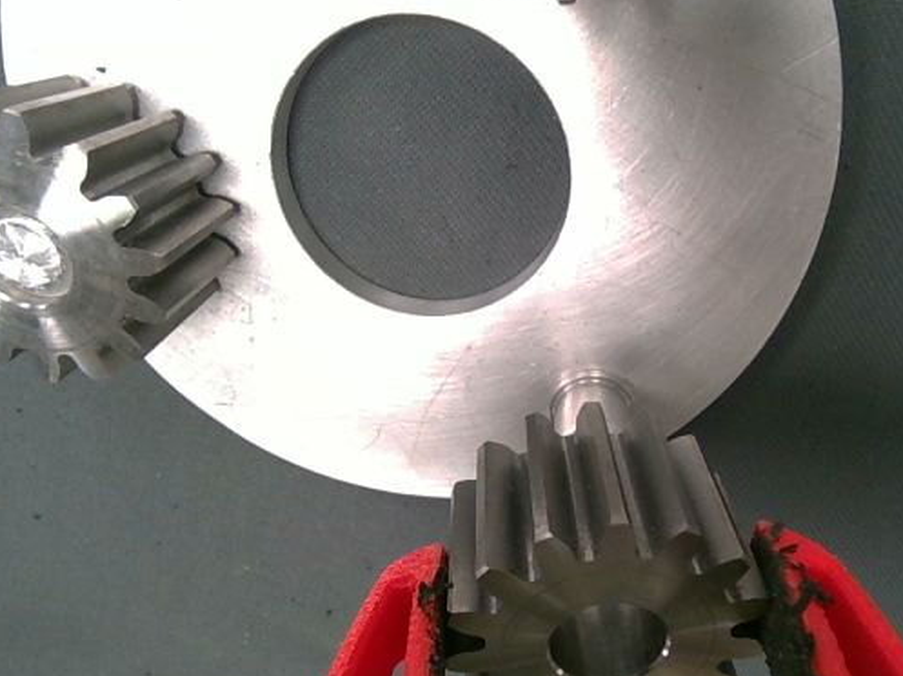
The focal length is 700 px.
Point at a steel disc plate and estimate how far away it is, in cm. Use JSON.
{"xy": [691, 77], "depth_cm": 10.9}
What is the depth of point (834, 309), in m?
0.133
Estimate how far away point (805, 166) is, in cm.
11.5
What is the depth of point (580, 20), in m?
0.106
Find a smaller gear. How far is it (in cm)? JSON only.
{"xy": [86, 249], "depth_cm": 9.6}
